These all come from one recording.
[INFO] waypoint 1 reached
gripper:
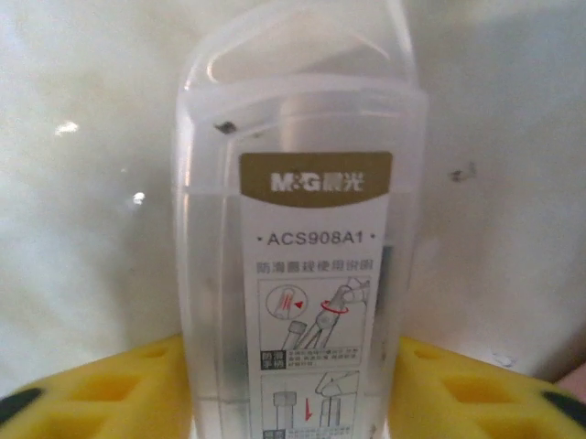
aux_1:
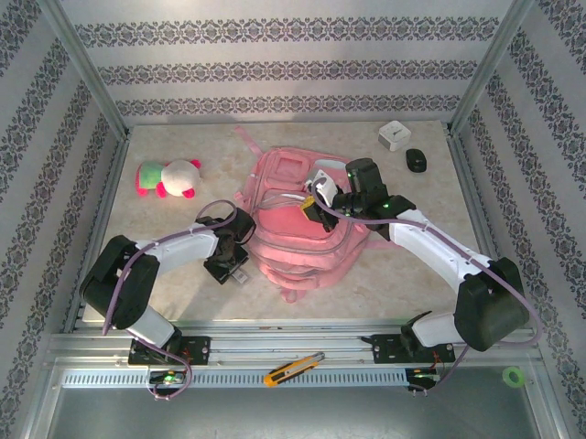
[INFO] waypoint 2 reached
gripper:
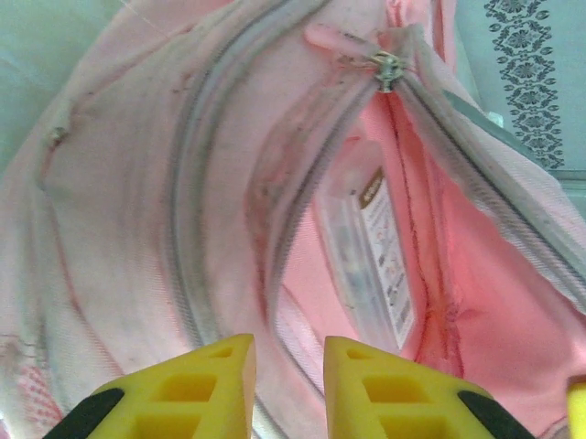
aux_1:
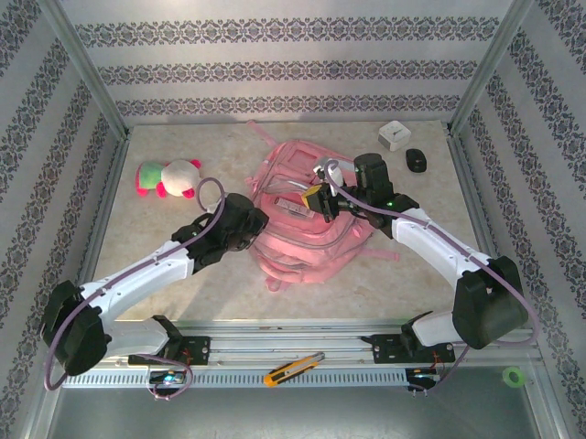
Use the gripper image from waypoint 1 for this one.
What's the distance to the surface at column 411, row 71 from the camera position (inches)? 2.7 in.
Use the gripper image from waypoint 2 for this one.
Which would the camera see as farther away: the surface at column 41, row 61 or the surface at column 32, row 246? The surface at column 41, row 61.
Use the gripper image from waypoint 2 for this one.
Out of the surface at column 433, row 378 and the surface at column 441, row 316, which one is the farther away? The surface at column 441, row 316.
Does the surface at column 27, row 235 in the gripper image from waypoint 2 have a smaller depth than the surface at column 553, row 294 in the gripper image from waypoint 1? No.
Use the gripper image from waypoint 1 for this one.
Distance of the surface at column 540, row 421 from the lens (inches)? 2.2 in.
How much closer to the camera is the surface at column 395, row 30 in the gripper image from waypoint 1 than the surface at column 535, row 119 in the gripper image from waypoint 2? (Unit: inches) 22.1 in.
